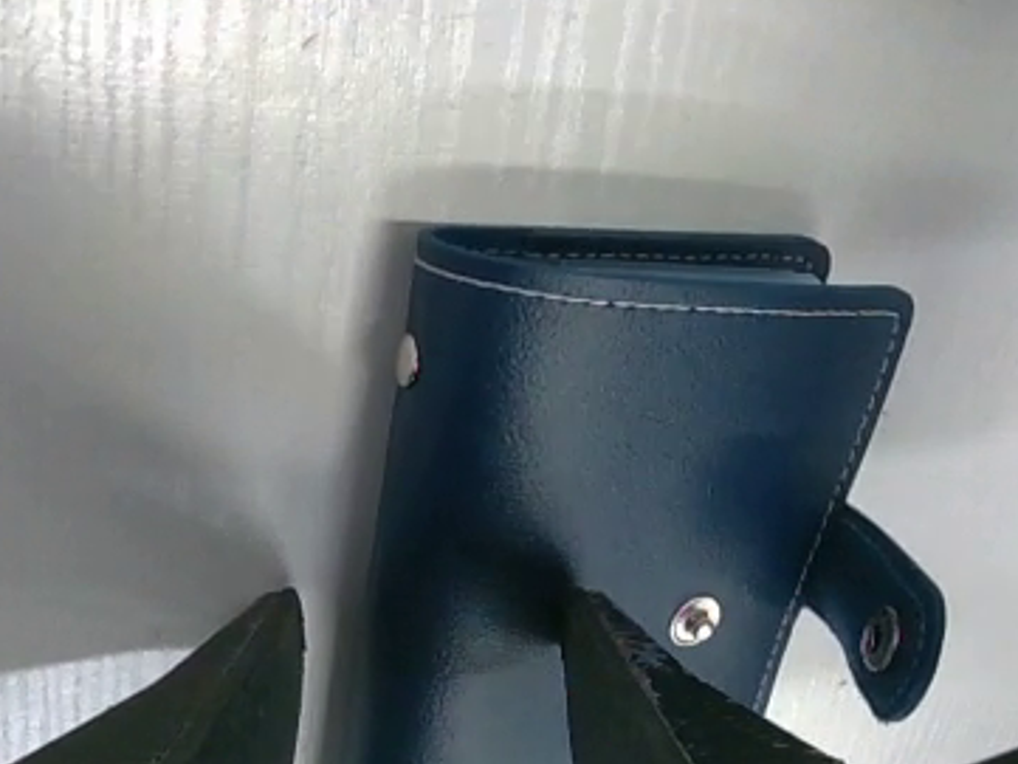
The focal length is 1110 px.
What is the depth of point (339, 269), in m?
0.132
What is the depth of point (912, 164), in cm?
17.1
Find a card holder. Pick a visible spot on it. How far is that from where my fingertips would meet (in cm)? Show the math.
Where the fingertips would meet: pixel (426, 616), depth ≈ 14.9 cm
Card holder: pixel (635, 413), depth ≈ 14.2 cm
Forward = object depth − fingertip depth = 14.2 − 14.9 = -0.7 cm
Right of the fingertips ≈ 2.7 cm
Down from the fingertips ≈ -2.7 cm
Total distance = √(forward² + right² + down²) = √((-0.7)² + 2.7² + (-2.7)²) = 3.9 cm
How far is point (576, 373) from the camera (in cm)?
13.6
